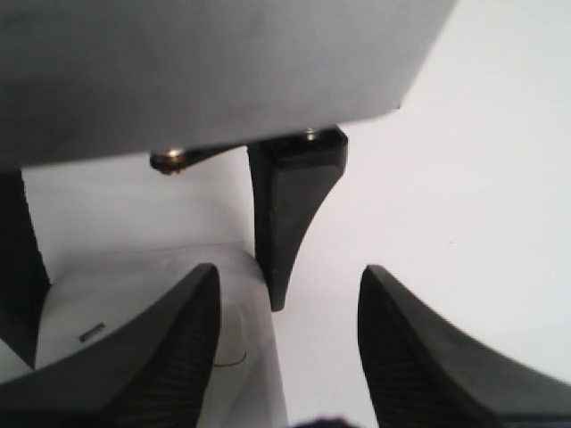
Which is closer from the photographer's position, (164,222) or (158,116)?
(158,116)

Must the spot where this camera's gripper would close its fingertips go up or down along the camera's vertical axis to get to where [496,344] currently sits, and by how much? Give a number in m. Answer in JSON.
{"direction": "down", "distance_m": 0.026}

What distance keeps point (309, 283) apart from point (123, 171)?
0.315 feet

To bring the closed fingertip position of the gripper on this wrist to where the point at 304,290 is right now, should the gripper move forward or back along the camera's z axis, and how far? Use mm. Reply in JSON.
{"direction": "forward", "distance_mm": 60}

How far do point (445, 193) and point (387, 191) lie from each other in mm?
30

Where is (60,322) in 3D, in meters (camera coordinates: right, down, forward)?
(-0.069, 0.038, 0.135)

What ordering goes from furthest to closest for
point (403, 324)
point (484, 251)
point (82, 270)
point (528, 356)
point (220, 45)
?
point (484, 251) → point (528, 356) → point (82, 270) → point (403, 324) → point (220, 45)

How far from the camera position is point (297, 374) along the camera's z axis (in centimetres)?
16.2

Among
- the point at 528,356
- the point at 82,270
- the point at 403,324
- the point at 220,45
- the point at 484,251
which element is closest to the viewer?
the point at 220,45

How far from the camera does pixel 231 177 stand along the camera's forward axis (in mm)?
204

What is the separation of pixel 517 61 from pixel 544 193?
10.0 centimetres

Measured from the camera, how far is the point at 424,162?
0.225m

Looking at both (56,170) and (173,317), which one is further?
(56,170)

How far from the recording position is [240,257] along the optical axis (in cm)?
15.7

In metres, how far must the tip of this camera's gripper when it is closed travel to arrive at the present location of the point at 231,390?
0.032

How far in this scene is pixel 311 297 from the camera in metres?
0.179

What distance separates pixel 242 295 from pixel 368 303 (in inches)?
2.33

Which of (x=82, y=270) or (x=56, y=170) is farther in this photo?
(x=56, y=170)

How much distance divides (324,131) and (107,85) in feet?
0.280

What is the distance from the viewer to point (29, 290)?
5.32 inches

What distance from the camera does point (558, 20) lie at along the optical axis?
1.023 ft

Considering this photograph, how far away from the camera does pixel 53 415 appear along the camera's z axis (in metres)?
0.050

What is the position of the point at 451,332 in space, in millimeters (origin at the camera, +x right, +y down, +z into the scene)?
(32, 26, 84)

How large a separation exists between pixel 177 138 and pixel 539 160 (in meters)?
0.240

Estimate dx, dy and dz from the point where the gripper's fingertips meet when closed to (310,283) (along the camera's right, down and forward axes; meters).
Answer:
(0.009, 0.002, 0.062)

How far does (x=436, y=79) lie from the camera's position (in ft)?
0.853

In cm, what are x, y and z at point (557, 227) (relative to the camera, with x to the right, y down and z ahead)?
(13.2, 1.5, 21.5)
